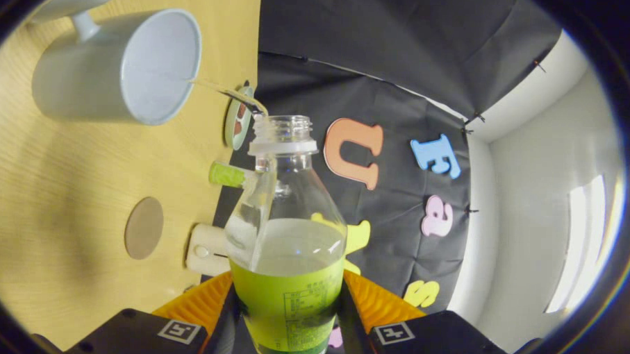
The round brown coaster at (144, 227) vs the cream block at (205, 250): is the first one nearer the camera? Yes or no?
Yes.

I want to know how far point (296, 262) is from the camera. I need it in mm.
89

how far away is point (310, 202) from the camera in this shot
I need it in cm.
10.0

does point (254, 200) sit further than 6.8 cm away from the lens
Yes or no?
Yes.

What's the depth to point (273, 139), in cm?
10.1

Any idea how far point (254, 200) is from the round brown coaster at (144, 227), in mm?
289

